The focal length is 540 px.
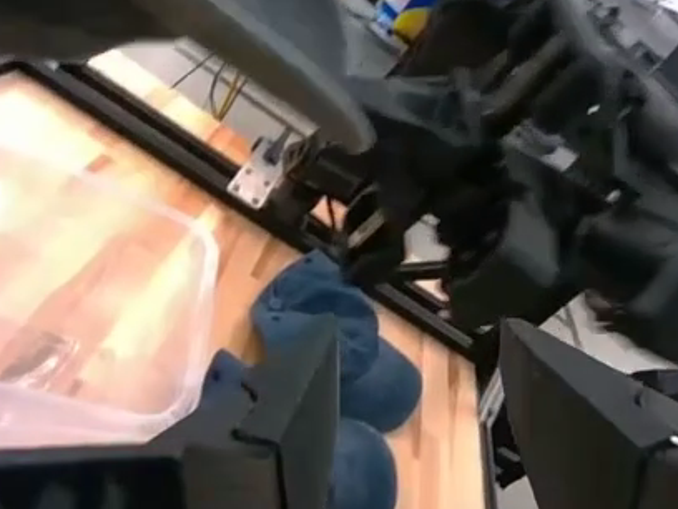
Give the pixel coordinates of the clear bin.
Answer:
(183,258)

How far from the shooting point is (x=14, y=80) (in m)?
0.64

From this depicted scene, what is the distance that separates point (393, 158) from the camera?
0.26m

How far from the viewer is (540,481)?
8.5 centimetres

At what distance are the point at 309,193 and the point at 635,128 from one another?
477 millimetres

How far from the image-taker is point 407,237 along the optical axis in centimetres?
30.7

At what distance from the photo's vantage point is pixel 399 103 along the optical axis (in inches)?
9.74

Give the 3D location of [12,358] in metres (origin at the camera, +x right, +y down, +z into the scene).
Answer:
(-0.247, 0.079, 0.425)

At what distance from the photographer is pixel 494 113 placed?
0.812 feet

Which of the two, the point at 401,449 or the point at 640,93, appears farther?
the point at 401,449

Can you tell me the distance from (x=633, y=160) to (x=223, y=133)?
642 millimetres

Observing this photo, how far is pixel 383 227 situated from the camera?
315mm

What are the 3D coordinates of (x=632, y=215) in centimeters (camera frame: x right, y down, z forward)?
(15.4, -2.0, 27.0)

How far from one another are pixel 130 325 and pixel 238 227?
0.23m

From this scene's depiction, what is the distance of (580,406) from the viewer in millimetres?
71

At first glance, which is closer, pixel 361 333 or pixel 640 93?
pixel 640 93

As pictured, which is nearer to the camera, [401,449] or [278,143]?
[401,449]

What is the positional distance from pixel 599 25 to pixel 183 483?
25.6 cm
